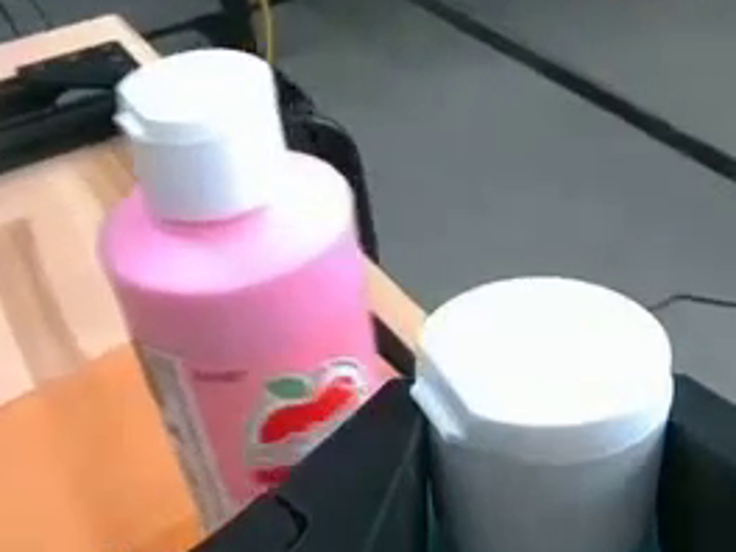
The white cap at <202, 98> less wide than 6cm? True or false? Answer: True
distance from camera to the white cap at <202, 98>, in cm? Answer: 16cm
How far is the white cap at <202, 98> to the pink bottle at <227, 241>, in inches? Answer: 1in
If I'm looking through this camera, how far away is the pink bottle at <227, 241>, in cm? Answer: 16cm
